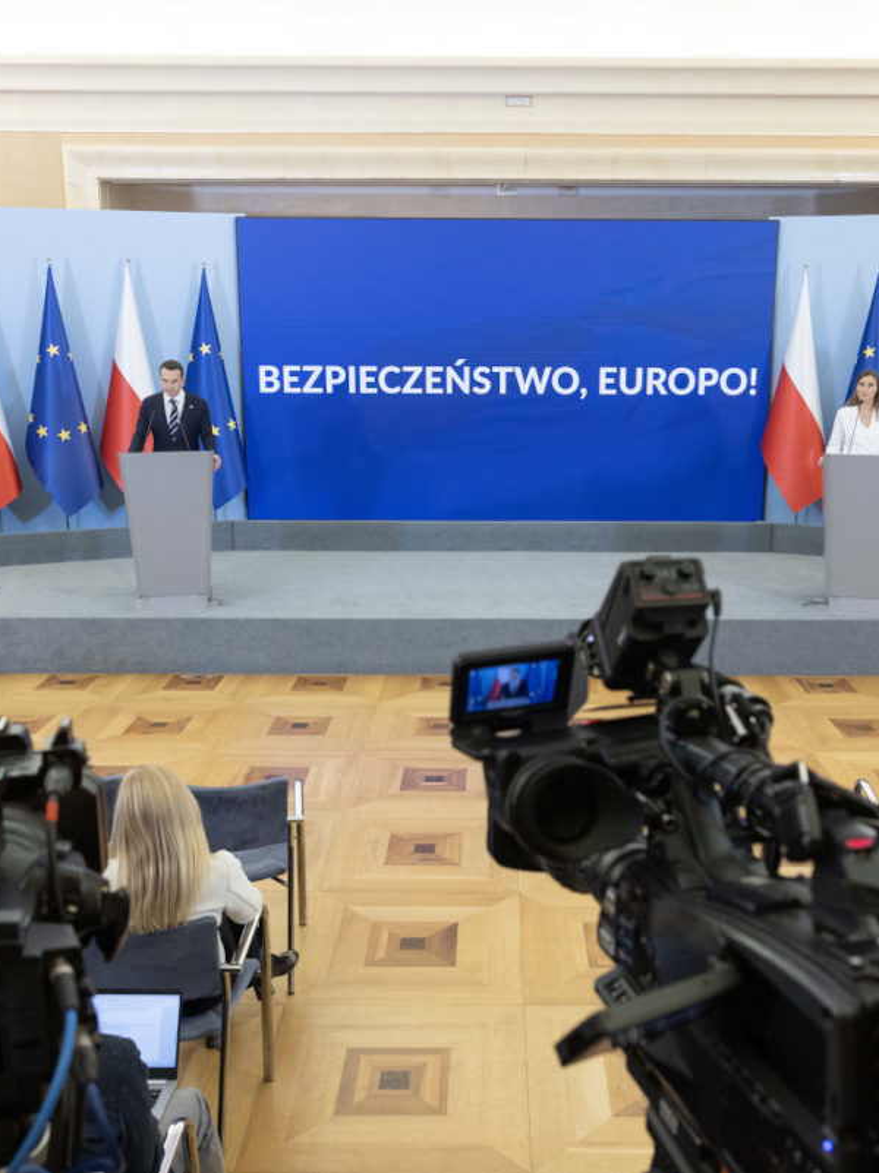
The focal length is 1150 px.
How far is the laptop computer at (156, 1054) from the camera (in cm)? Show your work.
Edges: (159, 993), (159, 1118)
Physical size: about 24.6 cm
Size in pixels = 1118 - 993 = 125 px
Depth = focal length * physical size / size in pixels = 1150 * 24.6 / 125 = 226.3 cm
